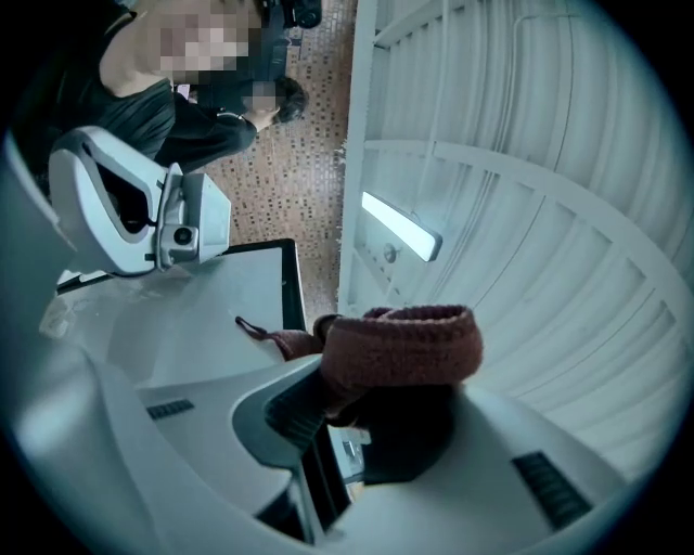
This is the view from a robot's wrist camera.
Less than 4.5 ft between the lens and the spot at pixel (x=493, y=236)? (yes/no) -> yes
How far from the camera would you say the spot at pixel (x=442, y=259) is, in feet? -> 4.2 ft
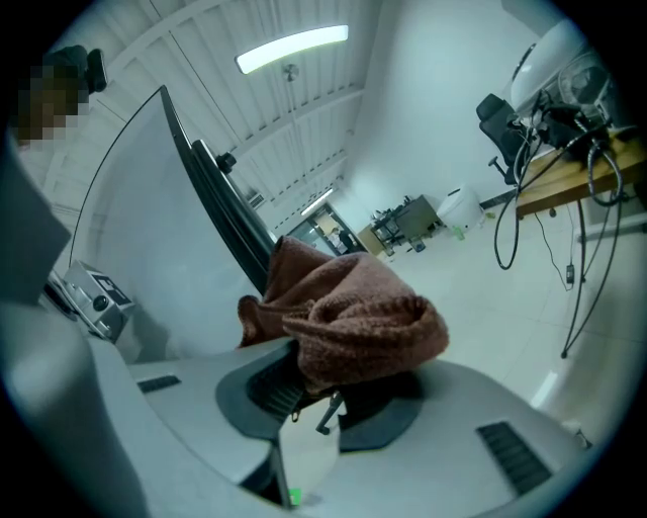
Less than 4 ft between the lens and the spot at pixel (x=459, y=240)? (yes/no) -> no
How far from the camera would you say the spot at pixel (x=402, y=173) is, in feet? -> 8.4 ft
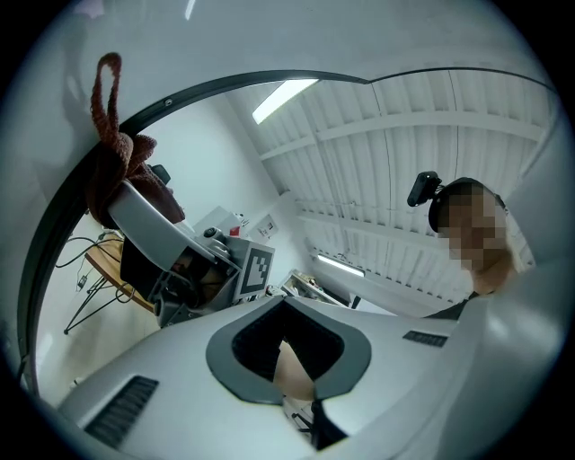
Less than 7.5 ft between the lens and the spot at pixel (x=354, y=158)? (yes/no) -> yes
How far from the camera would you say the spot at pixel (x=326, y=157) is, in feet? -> 5.8 ft
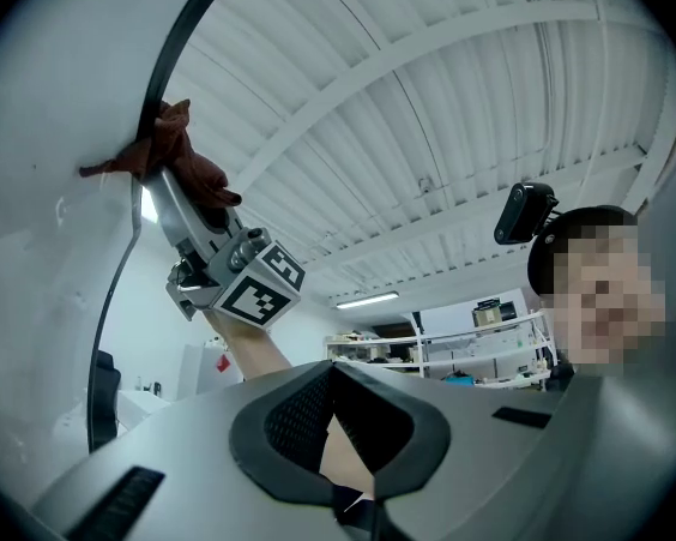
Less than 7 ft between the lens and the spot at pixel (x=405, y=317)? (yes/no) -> no
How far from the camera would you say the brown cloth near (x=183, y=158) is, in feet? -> 0.4 ft
